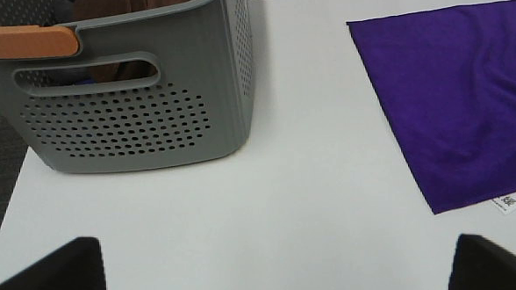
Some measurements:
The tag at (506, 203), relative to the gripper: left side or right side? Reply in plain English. I'd say right.
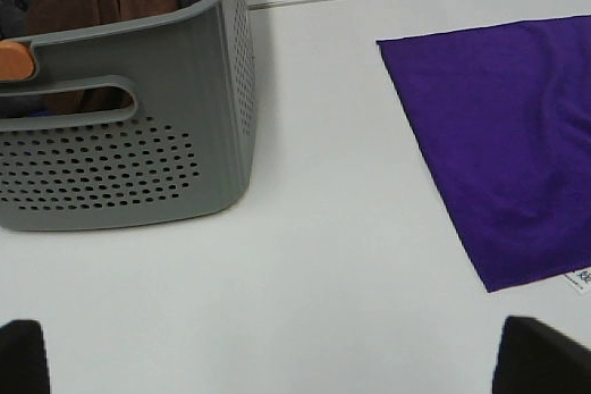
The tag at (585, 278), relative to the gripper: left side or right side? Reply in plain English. I'd say right.
